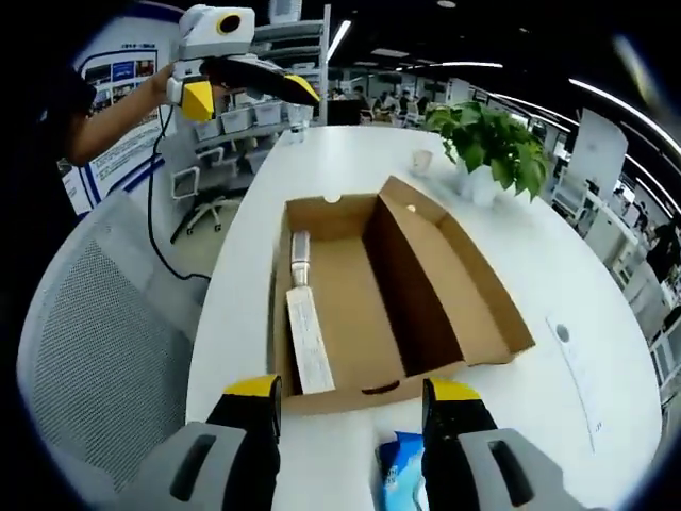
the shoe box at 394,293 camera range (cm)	30.7
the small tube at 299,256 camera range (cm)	32.7
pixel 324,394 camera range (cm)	14.3
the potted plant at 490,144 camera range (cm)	39.7
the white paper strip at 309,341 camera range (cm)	19.8
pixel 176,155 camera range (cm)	132.6
